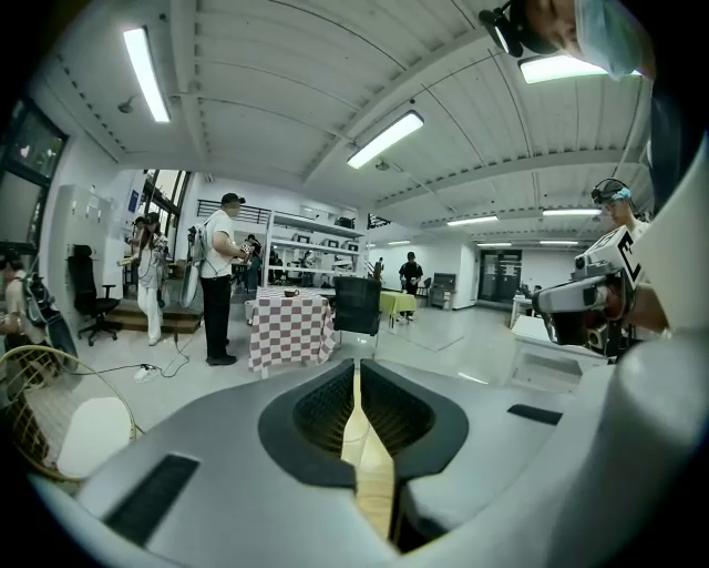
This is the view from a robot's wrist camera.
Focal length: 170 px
Q1. From where this photo was taken, how far away is pixel (x=453, y=336)?
A) 33.8 feet B) 63.5 feet C) 9.6 feet D) 18.0 feet
A1. C

Q2. From where this photo was taken, how far away is the checkered table at (x=290, y=327)?
A) 4.4 feet B) 6.6 feet C) 3.0 feet
A2. A

Q3. From where this photo was taken, how far away is pixel (x=277, y=216)?
A) 8.3 feet B) 16.7 feet
A3. A

Q4. From where this photo was taken, how far away is pixel (x=404, y=145)?
A) 24.1 feet B) 6.8 feet C) 12.8 feet
A4. B

Q5. From where this photo was taken, how far away is pixel (x=266, y=265)?
A) 7.9 feet B) 13.2 feet C) 22.0 feet D) 36.6 feet
A5. A

Q6. From where this photo was taken, how far away is pixel (x=211, y=208)?
A) 20.1 feet B) 11.6 feet C) 35.0 feet
A6. A

